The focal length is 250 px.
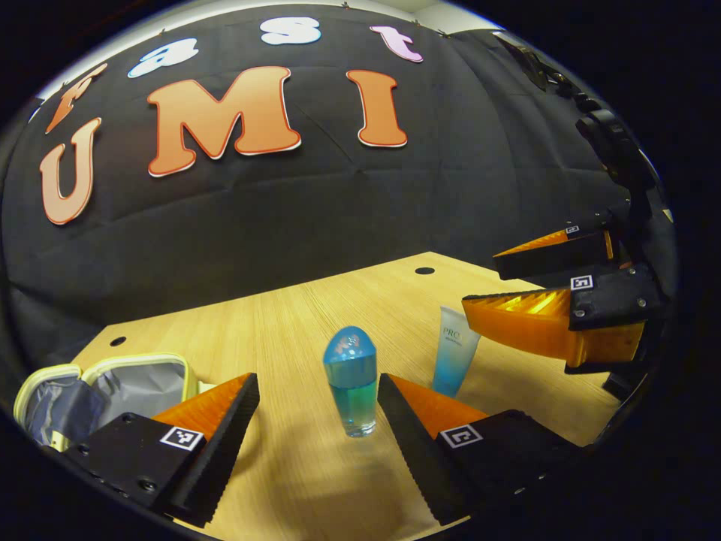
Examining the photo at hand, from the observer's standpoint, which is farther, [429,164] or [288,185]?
[429,164]

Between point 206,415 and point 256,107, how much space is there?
67.8cm

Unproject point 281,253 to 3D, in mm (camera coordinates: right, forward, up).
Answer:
(-214, 626, 53)

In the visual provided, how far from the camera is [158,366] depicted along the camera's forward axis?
0.24 metres

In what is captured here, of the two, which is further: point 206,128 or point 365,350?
point 206,128

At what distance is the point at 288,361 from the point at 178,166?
1.857 ft

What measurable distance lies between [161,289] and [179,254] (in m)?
0.14

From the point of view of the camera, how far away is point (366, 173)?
2.087 ft

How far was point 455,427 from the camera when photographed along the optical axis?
79mm

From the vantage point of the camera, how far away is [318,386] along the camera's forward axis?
1.010 ft

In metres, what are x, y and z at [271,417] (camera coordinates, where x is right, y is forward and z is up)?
(-0.107, 0.246, -0.222)

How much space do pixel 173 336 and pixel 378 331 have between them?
477mm

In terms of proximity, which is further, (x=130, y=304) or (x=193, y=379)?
(x=130, y=304)

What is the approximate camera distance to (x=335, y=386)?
16.8cm

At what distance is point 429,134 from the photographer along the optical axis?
0.67 meters

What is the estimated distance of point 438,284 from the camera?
1.977 feet

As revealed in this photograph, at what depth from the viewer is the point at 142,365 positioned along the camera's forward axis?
0.23 m

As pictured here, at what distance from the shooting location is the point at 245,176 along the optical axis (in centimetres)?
50.0

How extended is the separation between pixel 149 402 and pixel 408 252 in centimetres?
84.1

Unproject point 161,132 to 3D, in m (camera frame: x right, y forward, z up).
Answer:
(-0.464, 0.339, 0.402)

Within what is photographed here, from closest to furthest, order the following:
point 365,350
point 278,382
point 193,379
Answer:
point 365,350 < point 193,379 < point 278,382

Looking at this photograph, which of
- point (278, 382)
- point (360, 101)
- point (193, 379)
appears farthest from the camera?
point (360, 101)

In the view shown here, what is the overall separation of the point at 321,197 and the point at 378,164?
209 millimetres
